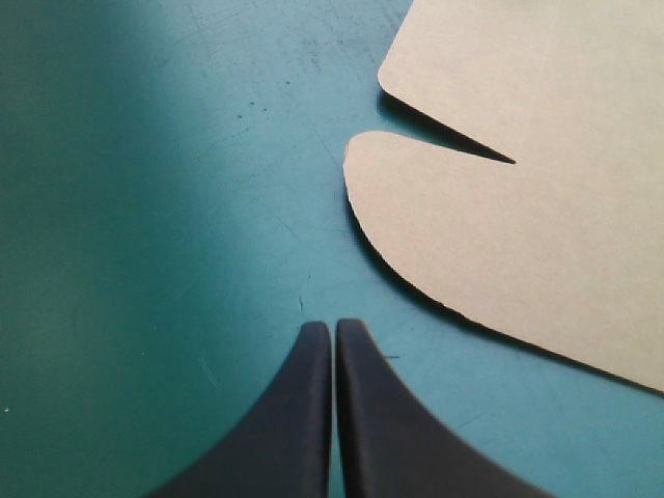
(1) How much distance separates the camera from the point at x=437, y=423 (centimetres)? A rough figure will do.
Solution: 8
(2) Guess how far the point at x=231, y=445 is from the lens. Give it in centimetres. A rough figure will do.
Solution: 7
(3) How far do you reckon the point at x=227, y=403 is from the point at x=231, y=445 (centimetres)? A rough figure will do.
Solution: 17
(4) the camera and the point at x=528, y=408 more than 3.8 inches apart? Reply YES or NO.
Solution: YES
